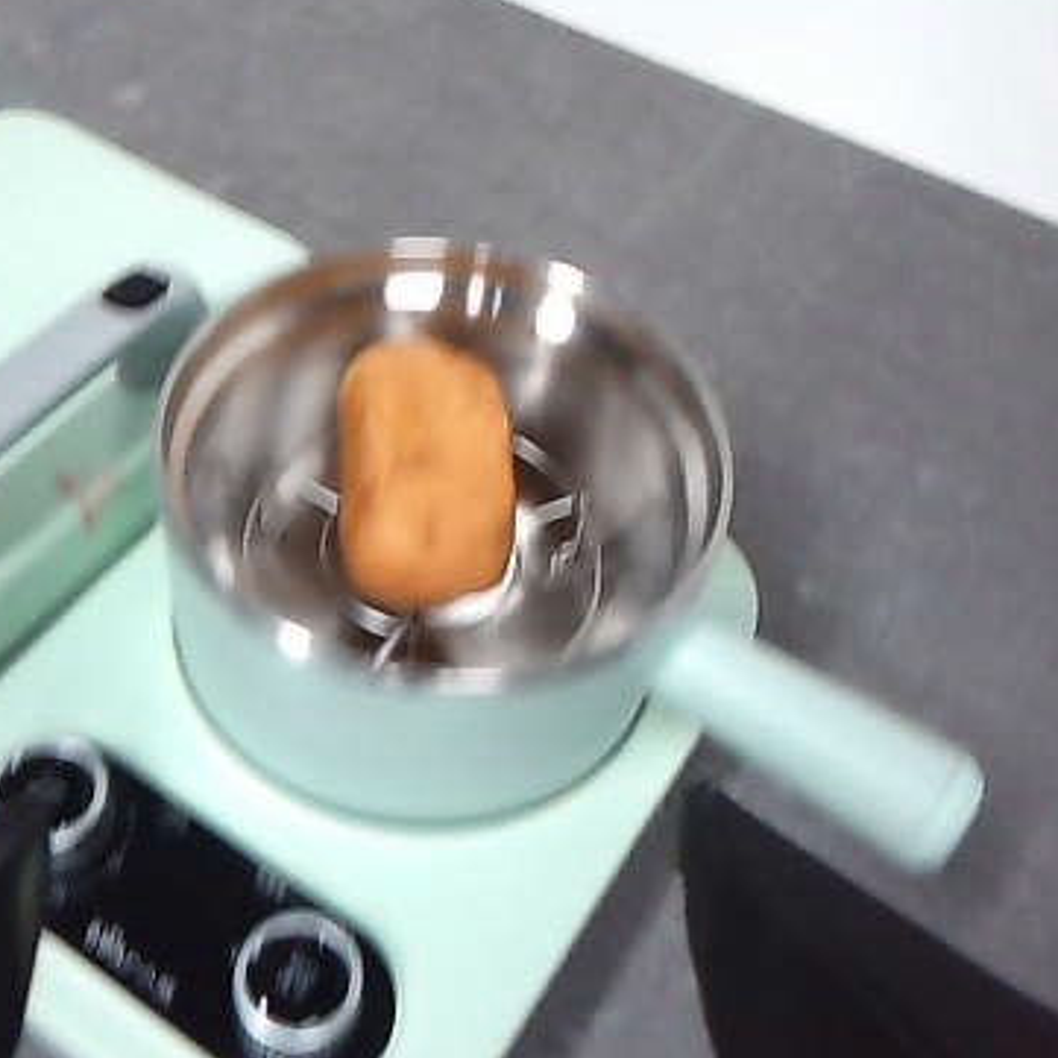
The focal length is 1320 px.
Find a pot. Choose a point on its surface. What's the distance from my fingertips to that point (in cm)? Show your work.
Where the fingertips would meet: at (371, 834), depth ≈ 12.3 cm
Pot: at (464, 710), depth ≈ 32.0 cm
Ahead = object depth − fingertip depth = 32.0 − 12.3 = 19.7 cm
Right of the fingertips ≈ 2.4 cm
Down from the fingertips ≈ 1.7 cm
Distance = √(ahead² + right² + down²) = √(19.7² + 2.4² + 1.7²) = 19.9 cm
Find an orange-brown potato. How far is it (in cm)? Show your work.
Position in the image: (426, 432)
Edge pixels: (341, 474), (511, 474)
Size in the image = 511 − 341 = 170 px
Actual size ≈ 4.7 cm
Depth = focal length × actual size ÷ size in the image = 1320 × 4.7 ÷ 170 = 36.5 cm
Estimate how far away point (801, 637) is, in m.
0.491
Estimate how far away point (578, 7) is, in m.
0.736
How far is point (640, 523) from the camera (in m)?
0.385
